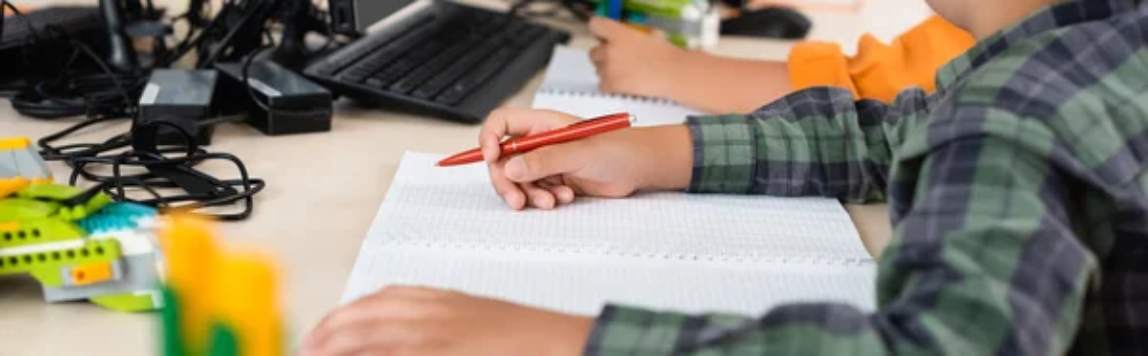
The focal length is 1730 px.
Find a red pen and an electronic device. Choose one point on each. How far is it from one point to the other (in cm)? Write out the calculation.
Red pen: pixel (548, 138), depth: about 103.2 cm
Electronic device: pixel (274, 98), depth: about 113.2 cm
Difference in the image plane: about 18.3 cm
Depth difference = 113.2 - 103.2 = 10.0 cm
Distance = sqrt(difference in the image plane^2 + depth difference^2) = sqrt(18.3^2 + 10.0^2) = 20.9 cm
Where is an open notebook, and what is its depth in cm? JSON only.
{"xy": [611, 245], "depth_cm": 94.6}
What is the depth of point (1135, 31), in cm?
86.3
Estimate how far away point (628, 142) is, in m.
1.05
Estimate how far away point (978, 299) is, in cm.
76.5
